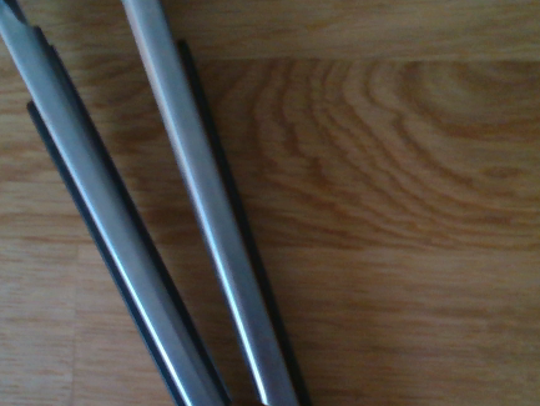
Find the depth of the spot at pixel (116, 385).
1) 19.9 cm
2) 29.5 cm
3) 43.6 cm
1
Let me know the depth of the spot at pixel (146, 240).
1) 9.8 cm
2) 5.3 cm
3) 18.0 cm
4) 2.9 cm
3
Can you tell how far the spot at pixel (225, 210) is from the camera?
1) 39.4 cm
2) 18.3 cm
2
Find the distance between the spot at pixel (178, 212) and the spot at pixel (270, 84).
1) 0.9 cm
2) 0.4 cm
3) 2.0 cm
4) 4.2 cm
4
